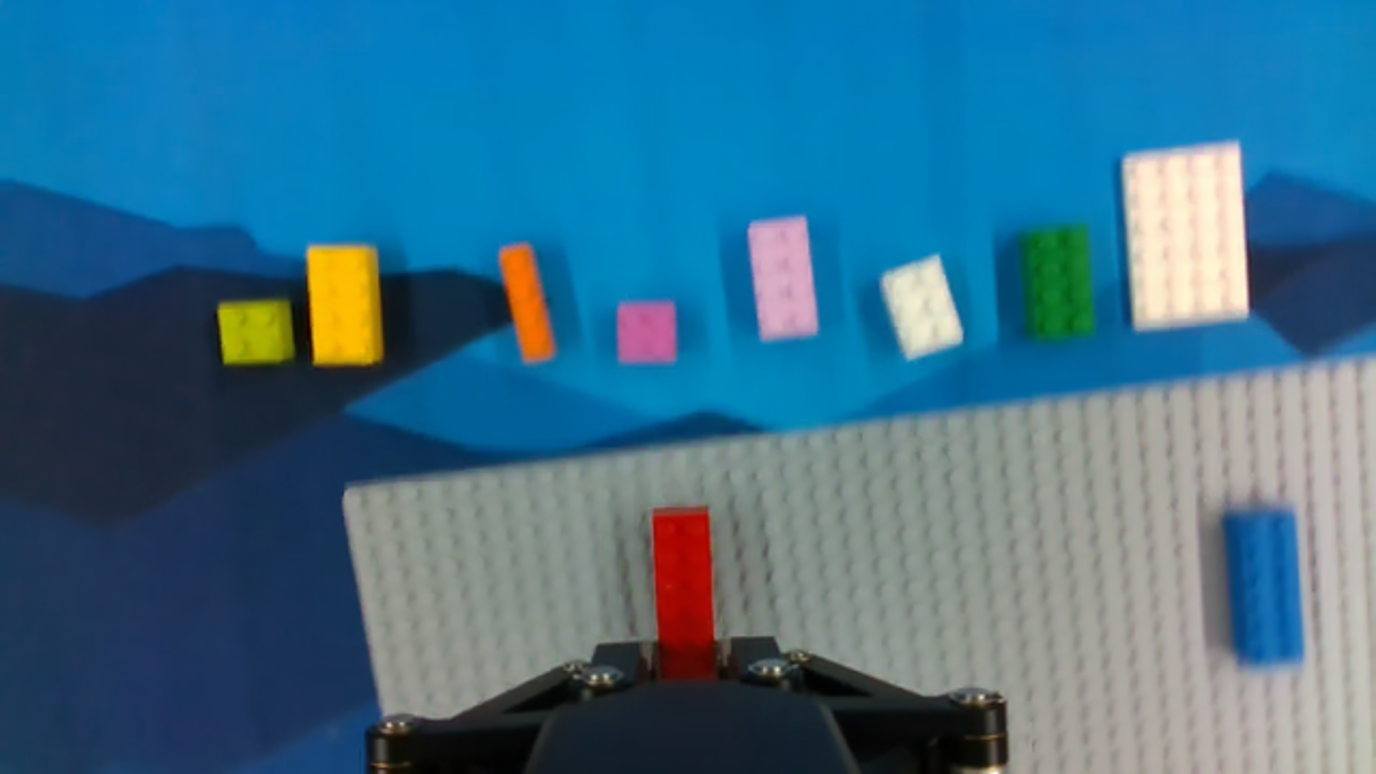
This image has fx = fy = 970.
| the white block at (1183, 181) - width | 3.3 centimeters |
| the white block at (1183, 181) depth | 27.5 centimeters |
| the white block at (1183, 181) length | 5.0 centimeters |
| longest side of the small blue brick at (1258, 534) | 4.6 centimeters |
